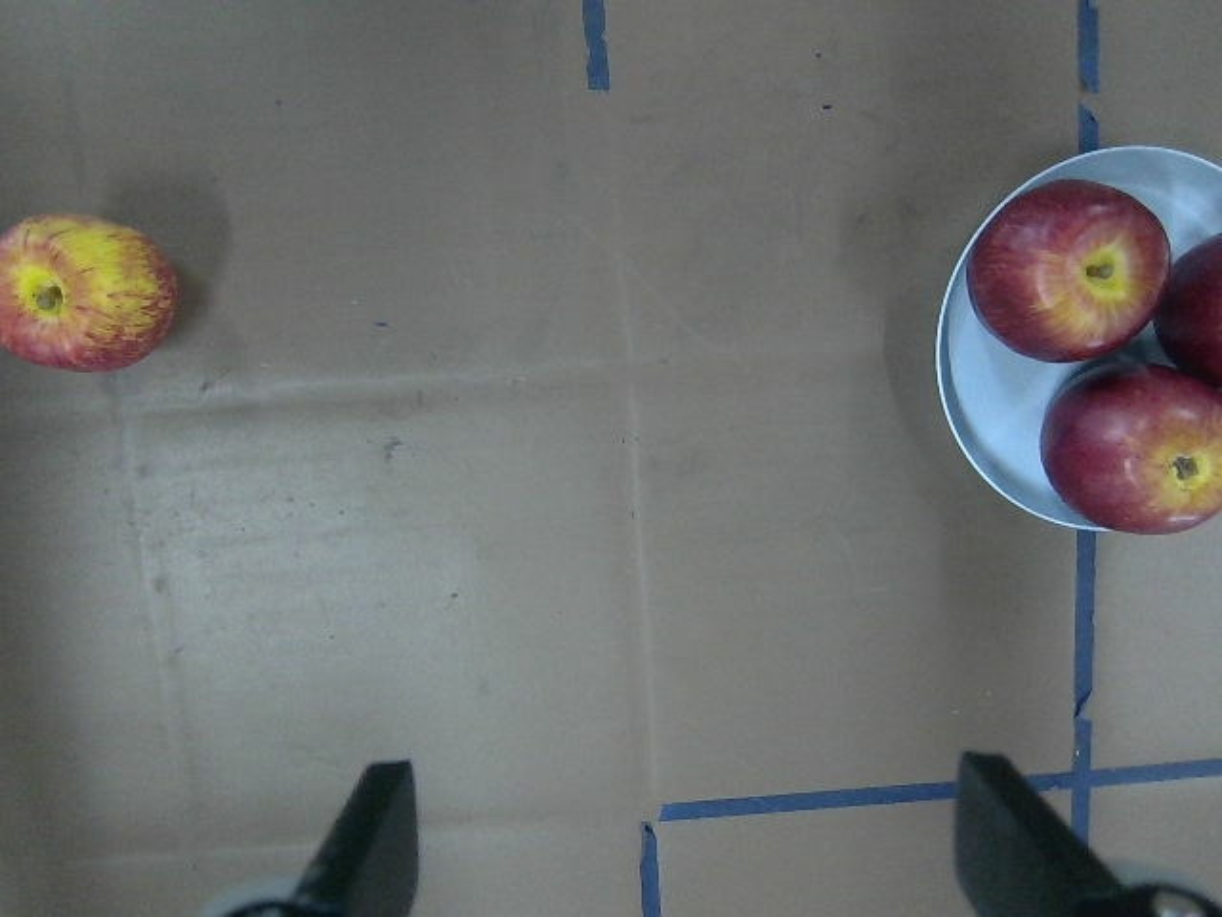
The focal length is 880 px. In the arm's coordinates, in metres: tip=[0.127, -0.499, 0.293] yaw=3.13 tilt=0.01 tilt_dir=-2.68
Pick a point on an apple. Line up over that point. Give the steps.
Apple: at (86, 285)
Spot straight below the gripper: (634, 523)
Gap right in the picture ≈ -0.229 m
Gap up in the picture ≈ 0.117 m
Picture right, in the arm's axes = (cos(yaw), sin(yaw)) = (cos(3.13), sin(3.13)) = (-1.000, 0.012)
Picture up, in the arm's axes = (-sin(yaw), cos(yaw)) = (-0.012, -1.000)
Move = gap right × picture right + gap up × picture up = -0.229 × (-1.000, 0.012) + 0.117 × (-0.012, -1.000) = (0.228, -0.120) m
Target = tip + move = (0.127, -0.499) + (0.228, -0.120) = (0.355, -0.619) m
Distance to move = √(0.228² + (-0.120)²) = 0.258 m
Lined up to begin with (within 0.02 m)? 0.258 ≥ 0.02, so no
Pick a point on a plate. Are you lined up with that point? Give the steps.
Plate: at (995, 390)
Spot straight below the gripper: (634, 523)
Gap right in the picture ≈ 0.181 m
Gap up in the picture ≈ 0.064 m
Picture right, in the arm's axes = (cos(yaw), sin(yaw)) = (cos(3.13), sin(3.13)) = (-1.000, 0.012)
Picture up, in the arm's axes = (-sin(yaw), cos(yaw)) = (-0.012, -1.000)
Move = gap right × picture right + gap up × picture up = 0.181 × (-1.000, 0.012) + 0.064 × (-0.012, -1.000) = (-0.182, -0.062) m
Target = tip + move = (0.127, -0.499) + (-0.182, -0.062) = (-0.055, -0.561) m
Distance to move = √((-0.182)² + (-0.062)²) = 0.192 m
Lined up (within 0.02 m)? 0.192 ≥ 0.02, so no
